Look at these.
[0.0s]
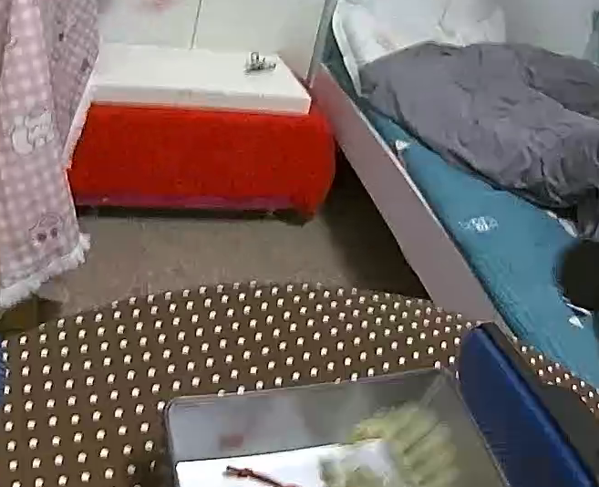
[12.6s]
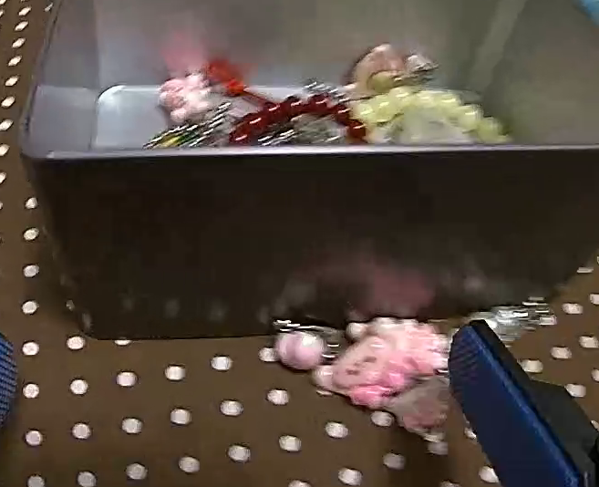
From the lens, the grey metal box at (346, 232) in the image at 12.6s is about 11 centimetres away.
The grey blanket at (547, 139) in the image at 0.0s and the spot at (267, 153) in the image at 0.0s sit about 70 centimetres from each other.
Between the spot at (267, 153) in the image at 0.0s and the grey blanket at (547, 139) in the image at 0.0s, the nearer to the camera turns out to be the grey blanket at (547, 139) in the image at 0.0s.
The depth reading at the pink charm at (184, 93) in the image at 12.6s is 18 centimetres.
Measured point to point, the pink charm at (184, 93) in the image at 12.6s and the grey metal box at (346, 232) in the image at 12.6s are 9 centimetres apart.
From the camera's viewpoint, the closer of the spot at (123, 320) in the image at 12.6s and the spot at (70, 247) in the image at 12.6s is the spot at (70, 247) in the image at 12.6s.
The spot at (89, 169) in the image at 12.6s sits 8 centimetres from the camera.
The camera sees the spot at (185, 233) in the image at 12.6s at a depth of 10 centimetres.
